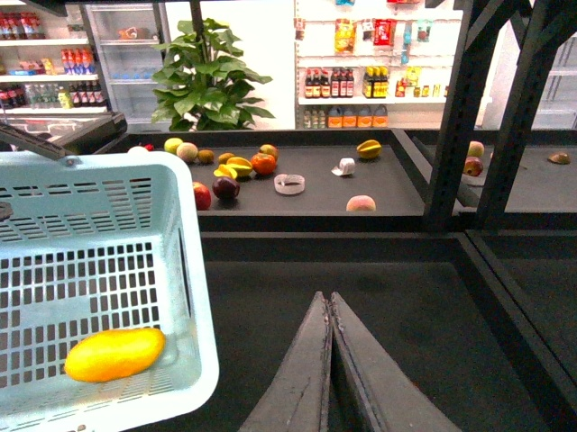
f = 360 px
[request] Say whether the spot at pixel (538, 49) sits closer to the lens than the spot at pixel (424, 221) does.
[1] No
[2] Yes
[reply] [2] Yes
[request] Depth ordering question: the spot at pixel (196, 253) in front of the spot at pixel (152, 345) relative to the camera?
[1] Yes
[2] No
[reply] [1] Yes
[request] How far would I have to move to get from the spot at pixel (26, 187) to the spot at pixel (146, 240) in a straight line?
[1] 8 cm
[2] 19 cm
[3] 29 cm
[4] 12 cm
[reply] [2] 19 cm
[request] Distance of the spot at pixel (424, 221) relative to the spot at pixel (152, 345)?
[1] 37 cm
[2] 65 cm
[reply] [2] 65 cm
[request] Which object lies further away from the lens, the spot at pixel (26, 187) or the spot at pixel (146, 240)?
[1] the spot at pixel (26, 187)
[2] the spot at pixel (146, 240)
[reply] [2] the spot at pixel (146, 240)
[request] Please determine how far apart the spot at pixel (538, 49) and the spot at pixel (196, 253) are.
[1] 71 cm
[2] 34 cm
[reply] [1] 71 cm
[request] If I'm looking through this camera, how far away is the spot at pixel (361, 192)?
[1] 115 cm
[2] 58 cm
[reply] [1] 115 cm
